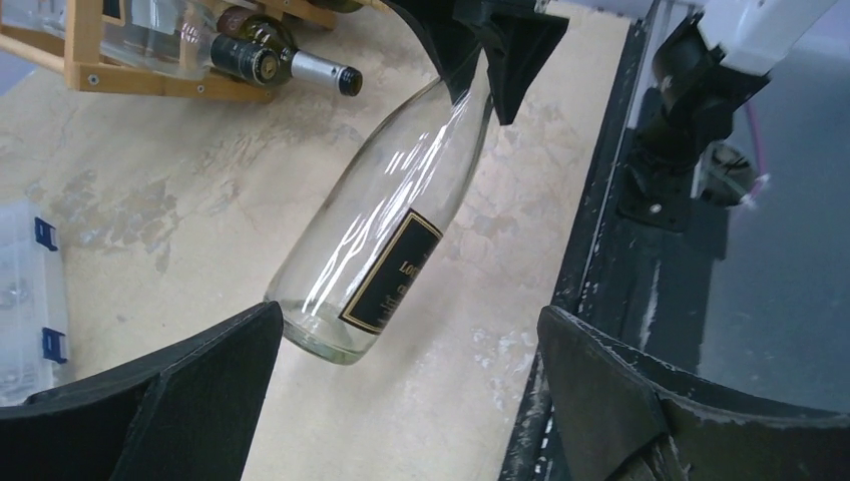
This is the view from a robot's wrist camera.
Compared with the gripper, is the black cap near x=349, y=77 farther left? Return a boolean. true
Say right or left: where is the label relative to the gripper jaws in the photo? left
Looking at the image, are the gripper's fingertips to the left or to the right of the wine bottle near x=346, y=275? right
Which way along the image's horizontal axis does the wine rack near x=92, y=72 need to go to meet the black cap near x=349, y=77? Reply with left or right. right
